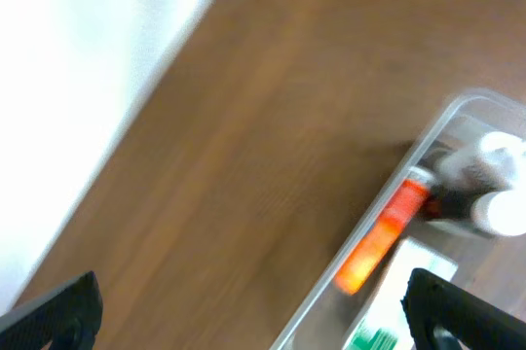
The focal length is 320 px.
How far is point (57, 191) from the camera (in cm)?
40.2
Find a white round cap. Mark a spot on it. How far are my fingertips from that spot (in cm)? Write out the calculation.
Where the fingertips would meet: at (252, 287), depth ≈ 9.5 cm
White round cap: at (505, 212), depth ≈ 21.8 cm
Forward = object depth − fingertip depth = 21.8 − 9.5 = 12.3 cm
Right of the fingertips ≈ 17.5 cm
Down from the fingertips ≈ -0.8 cm
Straight-line distance = √(forward² + right² + down²) = √(12.3² + 17.5² + (-0.8)²) = 21.4 cm
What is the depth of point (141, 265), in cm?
39.9
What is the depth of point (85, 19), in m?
0.313
